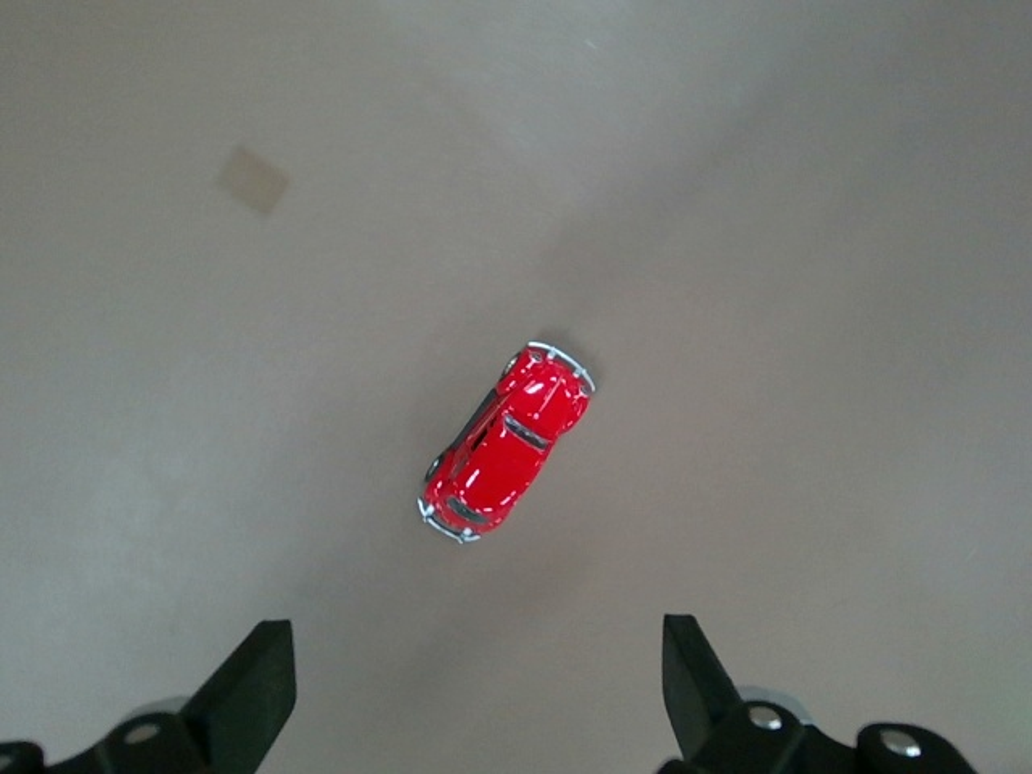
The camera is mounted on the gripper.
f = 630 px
**Question:** How wide is the toy at [478, 479], for grasping purposes? (Unit: inches) Answer in JSON.
**Answer:** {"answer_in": 1.8}

**Question:** Need depth of the toy at [478, 479] from the camera. (Unit: inches) Answer in JSON.
**Answer:** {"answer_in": 12.5}

**Question:** Figure out the length of the toy at [478, 479]. (Unit: inches) Answer in JSON.
**Answer:** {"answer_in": 4.7}

